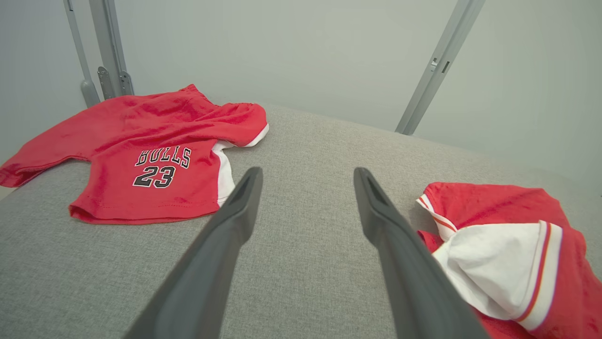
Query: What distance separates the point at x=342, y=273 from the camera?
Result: About 21.9 cm.
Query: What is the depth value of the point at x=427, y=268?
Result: About 6.0 cm.
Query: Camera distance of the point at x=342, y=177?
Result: About 32.3 cm.
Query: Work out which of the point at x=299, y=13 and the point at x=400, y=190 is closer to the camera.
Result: The point at x=400, y=190.
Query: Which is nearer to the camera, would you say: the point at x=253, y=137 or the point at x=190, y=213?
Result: The point at x=190, y=213.
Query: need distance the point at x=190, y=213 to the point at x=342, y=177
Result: About 19.6 cm.
